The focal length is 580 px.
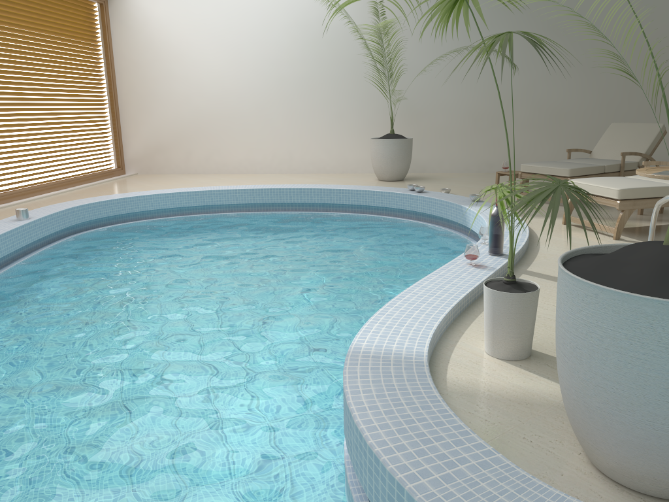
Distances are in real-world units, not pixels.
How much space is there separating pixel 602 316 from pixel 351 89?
8648mm

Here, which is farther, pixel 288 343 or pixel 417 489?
pixel 288 343

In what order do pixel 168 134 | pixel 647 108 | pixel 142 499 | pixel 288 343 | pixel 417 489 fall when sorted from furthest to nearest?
pixel 168 134 > pixel 647 108 > pixel 288 343 > pixel 142 499 > pixel 417 489

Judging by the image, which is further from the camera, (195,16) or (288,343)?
(195,16)

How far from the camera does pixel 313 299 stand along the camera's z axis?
429 centimetres

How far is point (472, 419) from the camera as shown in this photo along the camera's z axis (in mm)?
2129

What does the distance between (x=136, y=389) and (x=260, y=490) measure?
1106 millimetres

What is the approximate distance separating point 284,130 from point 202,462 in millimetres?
8226

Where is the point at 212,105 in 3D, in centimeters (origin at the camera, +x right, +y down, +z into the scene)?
(-212, -253, 1007)

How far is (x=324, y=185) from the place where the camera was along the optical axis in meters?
7.99

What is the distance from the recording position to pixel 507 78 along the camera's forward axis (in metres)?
9.37

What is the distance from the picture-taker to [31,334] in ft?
12.2

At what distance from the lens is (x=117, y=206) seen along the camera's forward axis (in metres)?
7.17

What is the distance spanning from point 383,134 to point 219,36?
3226mm

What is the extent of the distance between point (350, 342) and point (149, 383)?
3.86 feet

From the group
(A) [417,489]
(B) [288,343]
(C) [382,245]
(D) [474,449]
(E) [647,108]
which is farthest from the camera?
(E) [647,108]

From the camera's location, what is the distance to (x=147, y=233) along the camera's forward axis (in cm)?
673

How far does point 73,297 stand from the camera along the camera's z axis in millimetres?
4454

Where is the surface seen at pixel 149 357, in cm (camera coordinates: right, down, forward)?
(-106, 62, 334)

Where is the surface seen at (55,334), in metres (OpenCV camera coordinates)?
(-1.79, 0.53, 3.71)

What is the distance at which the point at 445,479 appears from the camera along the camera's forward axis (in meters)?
1.67

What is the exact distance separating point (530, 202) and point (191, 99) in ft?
29.1

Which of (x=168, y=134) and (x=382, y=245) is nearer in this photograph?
(x=382, y=245)
